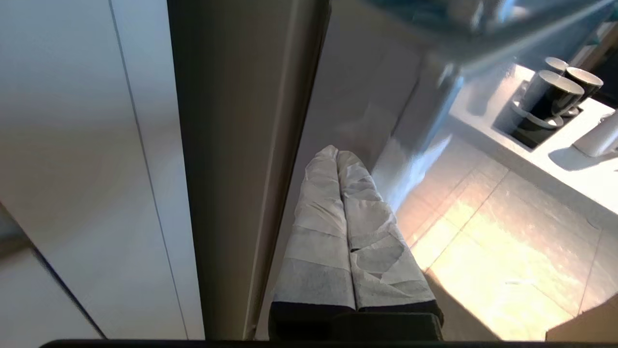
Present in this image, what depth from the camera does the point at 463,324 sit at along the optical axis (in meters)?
1.270

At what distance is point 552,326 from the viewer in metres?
1.307

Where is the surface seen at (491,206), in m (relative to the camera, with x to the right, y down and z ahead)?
(1.030, 0.162, 1.779)

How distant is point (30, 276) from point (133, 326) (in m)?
0.126

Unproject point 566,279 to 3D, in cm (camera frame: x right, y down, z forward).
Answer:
(121.5, 47.7, 148.4)

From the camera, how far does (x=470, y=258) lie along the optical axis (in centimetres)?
150.8

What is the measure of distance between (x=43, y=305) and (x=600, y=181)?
2.795ft

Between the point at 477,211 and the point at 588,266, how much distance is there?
1.798ft

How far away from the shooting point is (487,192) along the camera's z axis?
185.7 cm

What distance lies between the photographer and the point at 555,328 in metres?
1.302

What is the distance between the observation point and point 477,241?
1582 mm

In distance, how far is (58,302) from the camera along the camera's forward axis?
0.169 m

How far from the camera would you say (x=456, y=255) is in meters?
1.508

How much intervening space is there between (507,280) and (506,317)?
194 millimetres

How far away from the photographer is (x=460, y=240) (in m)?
1.575

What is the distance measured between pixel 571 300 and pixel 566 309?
0.067 meters

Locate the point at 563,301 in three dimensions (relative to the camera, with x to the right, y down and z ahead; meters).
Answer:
(1.131, 0.550, 1.396)

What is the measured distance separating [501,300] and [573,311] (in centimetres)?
31.7
